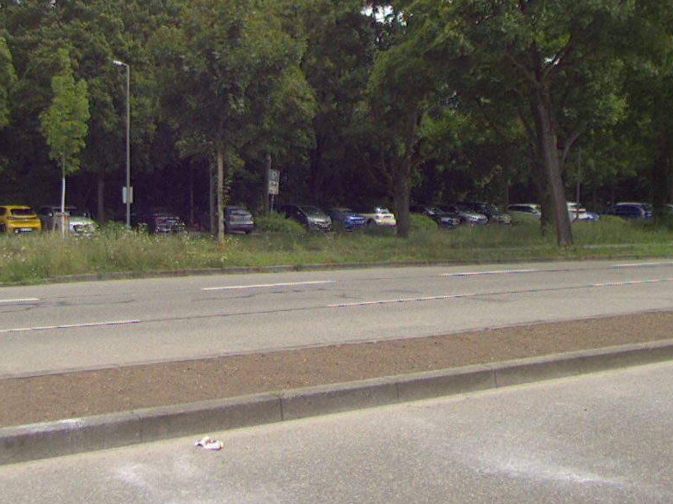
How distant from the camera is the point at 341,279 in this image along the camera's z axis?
15.8m

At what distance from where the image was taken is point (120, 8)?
40659mm

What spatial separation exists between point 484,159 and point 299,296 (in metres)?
49.3

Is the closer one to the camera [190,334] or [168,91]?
[190,334]

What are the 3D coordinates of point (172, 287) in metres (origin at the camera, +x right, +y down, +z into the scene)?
(-2.77, 0.58, 14.05)

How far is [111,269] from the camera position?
17.6 m

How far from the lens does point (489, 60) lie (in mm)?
27168

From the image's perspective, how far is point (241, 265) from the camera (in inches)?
769

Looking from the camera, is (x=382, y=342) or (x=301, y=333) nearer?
(x=382, y=342)

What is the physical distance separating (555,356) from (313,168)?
48.8 metres

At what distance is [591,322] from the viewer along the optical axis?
9.11 metres

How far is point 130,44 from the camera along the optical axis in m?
40.2

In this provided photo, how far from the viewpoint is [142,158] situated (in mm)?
39723

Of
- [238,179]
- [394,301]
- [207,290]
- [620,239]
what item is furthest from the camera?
[238,179]

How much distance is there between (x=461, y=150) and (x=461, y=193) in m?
3.88

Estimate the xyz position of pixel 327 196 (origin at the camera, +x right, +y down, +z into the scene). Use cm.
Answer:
(-73, -355, 5613)

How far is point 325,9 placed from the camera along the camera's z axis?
3311 cm

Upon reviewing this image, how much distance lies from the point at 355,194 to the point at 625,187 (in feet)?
93.8

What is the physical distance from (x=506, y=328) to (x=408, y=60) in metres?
17.9

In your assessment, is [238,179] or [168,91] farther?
[238,179]

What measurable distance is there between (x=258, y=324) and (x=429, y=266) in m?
10.2

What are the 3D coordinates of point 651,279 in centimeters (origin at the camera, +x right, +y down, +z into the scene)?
(536, 42, 1576)

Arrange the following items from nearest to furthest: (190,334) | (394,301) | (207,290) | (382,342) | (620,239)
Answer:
(382,342)
(190,334)
(394,301)
(207,290)
(620,239)
